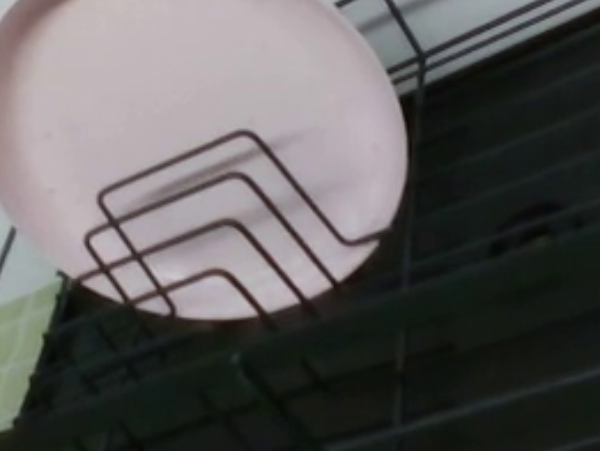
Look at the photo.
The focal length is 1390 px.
1. In this image, which is closer: the surface at column 3, row 254 or the surface at column 104, row 210?
The surface at column 104, row 210
2. Locate the rack with one point.
column 591, row 348
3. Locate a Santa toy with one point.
Not in view
4. Estimate the distance between the camera and the surface at column 513, row 180. (Unit: centimetres) Say it as you would aloud.
Sixty-three centimetres
